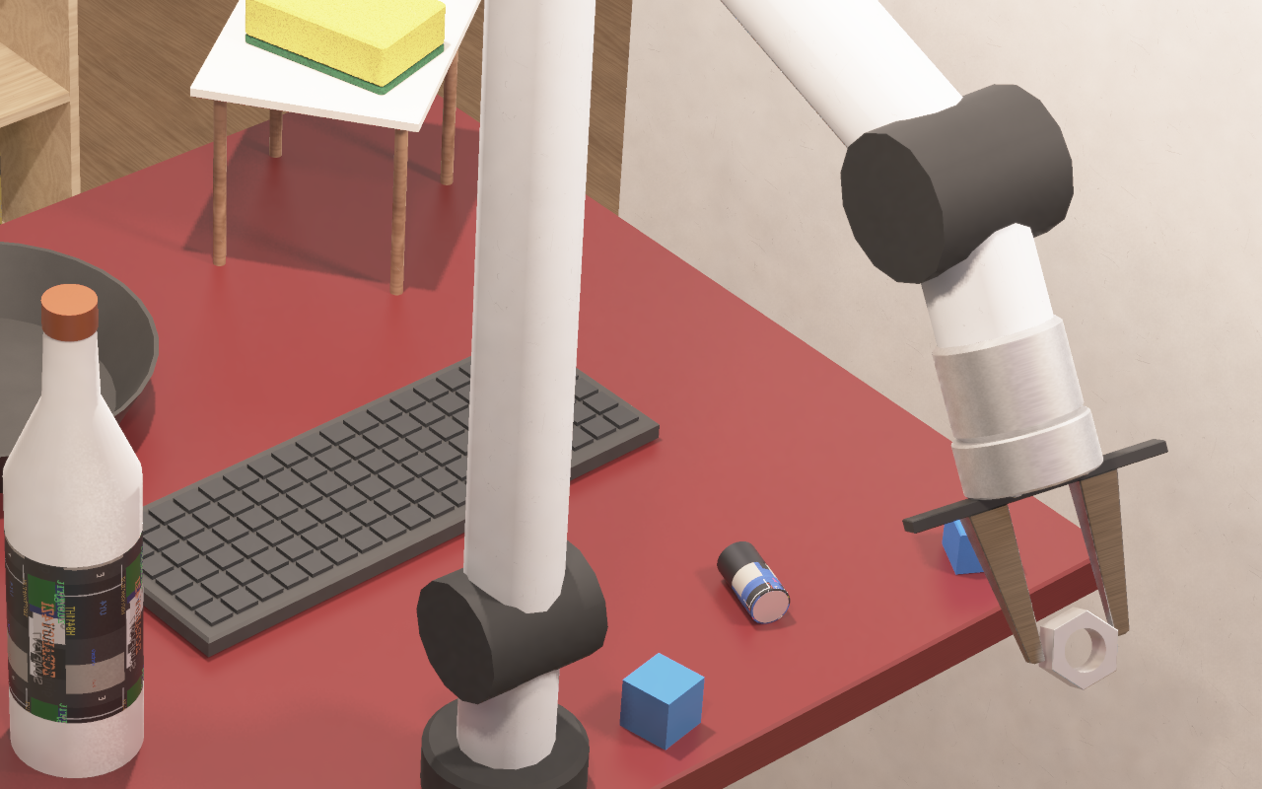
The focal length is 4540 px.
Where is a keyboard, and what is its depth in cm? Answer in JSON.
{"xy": [337, 506], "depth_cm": 276.7}
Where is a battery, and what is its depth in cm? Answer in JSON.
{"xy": [753, 582], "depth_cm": 271.2}
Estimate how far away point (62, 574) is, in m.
2.484
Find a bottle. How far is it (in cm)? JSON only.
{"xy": [74, 562], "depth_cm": 248.0}
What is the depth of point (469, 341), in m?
2.944
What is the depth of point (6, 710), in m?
2.613
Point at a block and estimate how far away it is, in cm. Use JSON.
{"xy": [662, 701], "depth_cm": 260.0}
